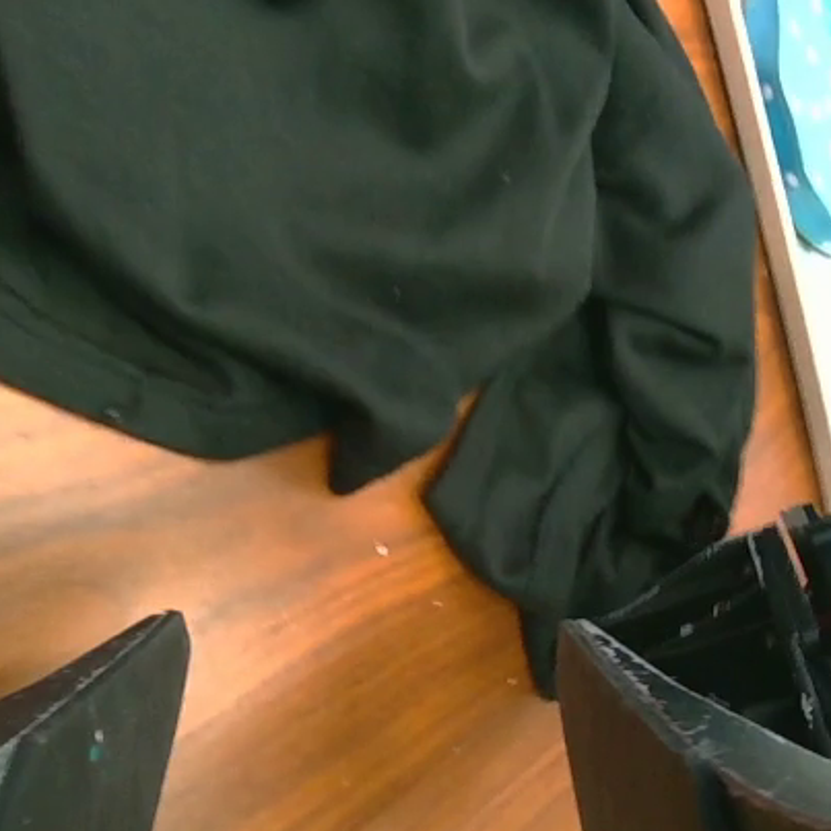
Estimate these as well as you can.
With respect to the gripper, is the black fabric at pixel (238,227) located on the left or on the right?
left
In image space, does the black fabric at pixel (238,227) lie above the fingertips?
yes
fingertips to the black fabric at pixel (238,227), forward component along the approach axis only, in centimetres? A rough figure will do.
roughly 11 centimetres
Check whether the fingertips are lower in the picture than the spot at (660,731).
no
